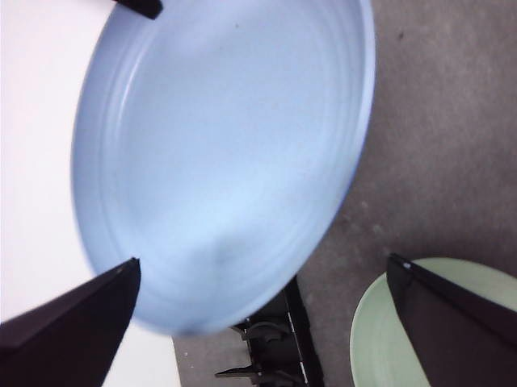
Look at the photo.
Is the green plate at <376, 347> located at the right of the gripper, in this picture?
Yes
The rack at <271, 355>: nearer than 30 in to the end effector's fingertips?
Yes
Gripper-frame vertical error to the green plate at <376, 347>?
184 mm down
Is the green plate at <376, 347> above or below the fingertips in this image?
Below
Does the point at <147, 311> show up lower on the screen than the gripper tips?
Yes
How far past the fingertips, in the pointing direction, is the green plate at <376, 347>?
159 mm
